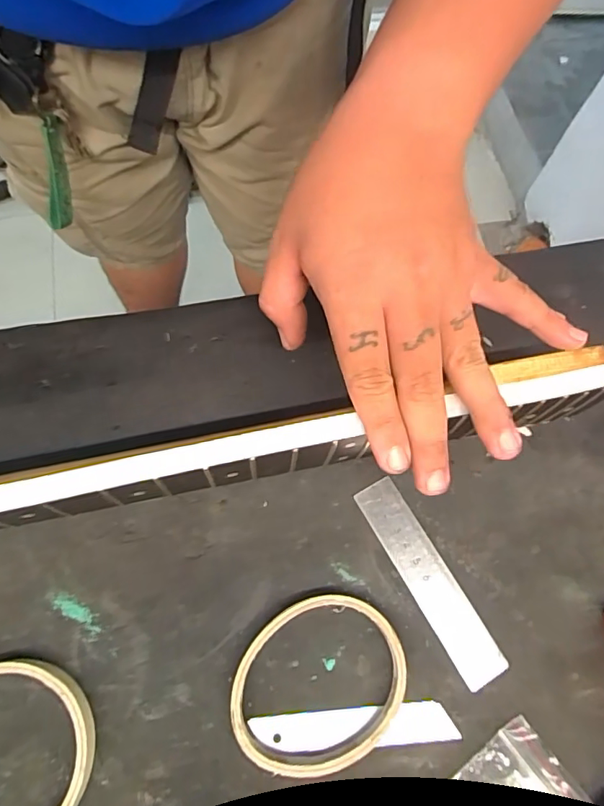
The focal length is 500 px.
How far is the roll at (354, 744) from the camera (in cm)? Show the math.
Endpoints: (318, 594), (317, 778)
Real span: about 9.5 cm
Apparent span = sqrt((318 - 317)^2 + (778 - 594)^2) = 184 px
Distance from the camera = focal length * real span / apparent span = 500 * 9.5 / 184 = 25.8 cm
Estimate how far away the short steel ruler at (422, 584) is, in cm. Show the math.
Endpoints: (367, 486), (491, 682)
Real span: about 13.1 cm
Apparent span = sqrt((491 - 367)^2 + (682 - 486)^2) = 232 px
Distance from the camera = focal length * real span / apparent span = 500 * 13.1 / 232 = 28.2 cm
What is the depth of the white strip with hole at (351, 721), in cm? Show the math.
Endpoints: (253, 736), (451, 720)
Real span: about 10.3 cm
Apparent span = sqrt((451 - 253)^2 + (736 - 720)^2) = 199 px
Distance from the camera = focal length * real span / apparent span = 500 * 10.3 / 199 = 25.9 cm
